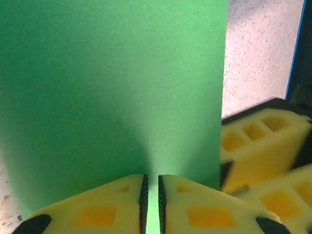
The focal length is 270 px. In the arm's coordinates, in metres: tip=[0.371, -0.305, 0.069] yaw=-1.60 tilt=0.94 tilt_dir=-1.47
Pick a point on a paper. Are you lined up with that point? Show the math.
Paper: at (95, 56)
Going straight down, the gripper lands at: (153, 187)
Offset right in the image: about -0.012 m
Offset up in the image: about 0.049 m
Image right, in the arm's axes = (cos(yaw), sin(yaw)) = (cos(-1.60), sin(-1.60)) = (-0.029, -1.000)
Image up, in the arm's axes = (-sin(yaw), cos(yaw)) = (1.000, -0.029)
Move = offset right * image right + offset up * image up = -0.012 * (-0.029, -1.000) + 0.049 * (1.000, -0.029) = (0.049, 0.011) m
New position = tip + move = (0.371, -0.305) + (0.049, 0.011) = (0.420, -0.294) m
Distance to move = sqrt(0.049^2 + 0.011^2) = 0.050 m
Lined up (within 0.02 m)? 0.050 >= 0.02, so no
